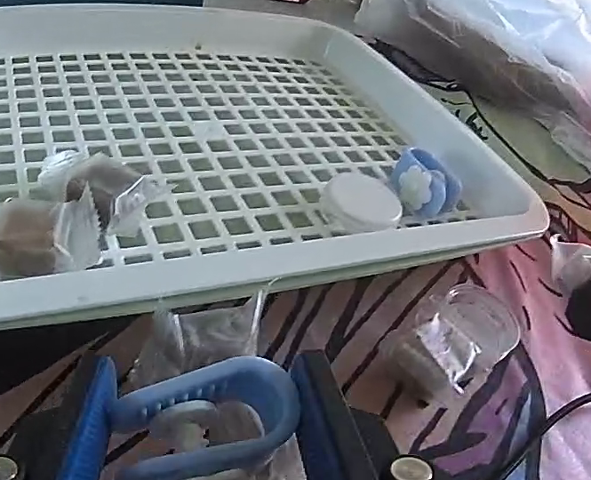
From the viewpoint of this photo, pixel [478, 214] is 12 inches away.
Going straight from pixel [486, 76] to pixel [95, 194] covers 16 inches.
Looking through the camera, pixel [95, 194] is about 8 inches away.
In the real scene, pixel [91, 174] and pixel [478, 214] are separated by 8 inches, point to point.
